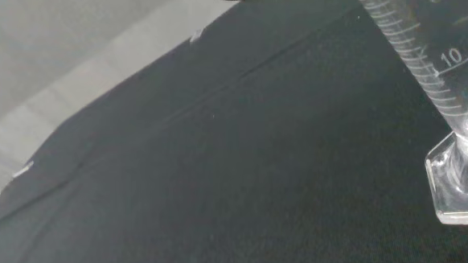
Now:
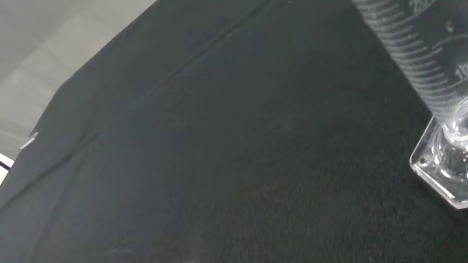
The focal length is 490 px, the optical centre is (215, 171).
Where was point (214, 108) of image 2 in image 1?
[221, 144]
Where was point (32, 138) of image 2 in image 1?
[26, 167]
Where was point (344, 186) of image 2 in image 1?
[362, 222]
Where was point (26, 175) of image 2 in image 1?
[13, 202]
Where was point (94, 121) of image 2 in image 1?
[93, 152]
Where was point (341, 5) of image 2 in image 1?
[362, 53]
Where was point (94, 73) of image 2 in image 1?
[99, 110]
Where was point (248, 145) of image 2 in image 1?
[256, 179]
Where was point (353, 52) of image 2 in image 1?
[375, 95]
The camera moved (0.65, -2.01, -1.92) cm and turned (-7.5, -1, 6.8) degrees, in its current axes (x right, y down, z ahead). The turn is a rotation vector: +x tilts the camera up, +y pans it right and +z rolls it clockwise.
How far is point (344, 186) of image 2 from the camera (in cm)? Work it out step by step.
Match in image 1: (362, 222)
Lens distortion: small
With the camera's turn undone = (362, 222) rotated by (7.5, 1, -6.8) degrees = (372, 140)
Disparity in y = 140 - 186 = -46 px
Pixels from centre = 140 - 171 = -31 px
Depth = (focal length · move down - pixels from centre · move ahead) / disparity = (490 · (-2.01) - (-31) · (-1.92)) / (-46) = (-984.9 - 59.52) / (-46) = -1044.42 / (-46) = 22.7 cm
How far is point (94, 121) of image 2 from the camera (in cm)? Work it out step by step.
Match in image 1: (93, 152)
Lens distortion: small
With the camera's turn undone = (93, 152) rotated by (7.5, 1, -6.8) degrees = (95, 102)
Disparity in y = 102 - 121 = -19 px
Pixels from centre = 102 - 171 = -69 px
Depth = (focal length · move down - pixels from centre · move ahead) / disparity = (490 · (-2.01) - (-69) · (-1.92)) / (-19) = (-984.9 - 132.48) / (-19) = -1117.38 / (-19) = 58.8 cm
